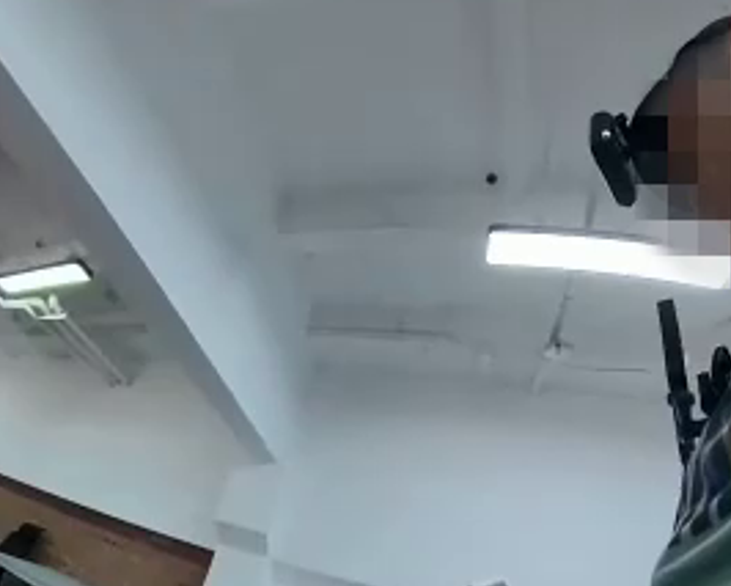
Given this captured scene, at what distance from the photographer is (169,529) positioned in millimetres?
2659

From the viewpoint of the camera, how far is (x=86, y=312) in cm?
348.6

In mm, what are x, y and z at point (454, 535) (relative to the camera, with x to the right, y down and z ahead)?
(672, 1499, 2528)

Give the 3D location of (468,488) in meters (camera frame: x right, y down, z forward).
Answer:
(0.759, 1.255, 2.736)

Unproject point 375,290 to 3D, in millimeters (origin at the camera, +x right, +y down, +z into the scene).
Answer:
(69, -20, 3120)

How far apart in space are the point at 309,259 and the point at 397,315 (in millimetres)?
771

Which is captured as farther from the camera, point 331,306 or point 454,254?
point 331,306

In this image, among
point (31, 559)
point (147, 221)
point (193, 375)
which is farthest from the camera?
point (31, 559)

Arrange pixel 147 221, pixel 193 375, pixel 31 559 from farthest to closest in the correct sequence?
pixel 31 559, pixel 193 375, pixel 147 221

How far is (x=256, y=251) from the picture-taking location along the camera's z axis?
2473 millimetres

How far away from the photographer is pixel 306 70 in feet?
7.116

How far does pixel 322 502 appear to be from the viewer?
2.687 meters

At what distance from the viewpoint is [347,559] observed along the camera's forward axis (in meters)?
2.418

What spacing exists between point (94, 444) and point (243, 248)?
104.02 inches

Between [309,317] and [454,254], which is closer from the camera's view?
[454,254]

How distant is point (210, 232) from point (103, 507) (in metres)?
2.717

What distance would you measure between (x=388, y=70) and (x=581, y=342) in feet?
6.906

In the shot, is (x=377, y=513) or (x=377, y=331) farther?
(x=377, y=331)

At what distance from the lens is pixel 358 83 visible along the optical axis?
222.0 cm

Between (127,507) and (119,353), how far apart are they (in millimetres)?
1712

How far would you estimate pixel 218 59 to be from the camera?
2056 millimetres

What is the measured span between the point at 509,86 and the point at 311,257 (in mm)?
1549

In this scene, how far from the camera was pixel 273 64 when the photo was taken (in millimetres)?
2140
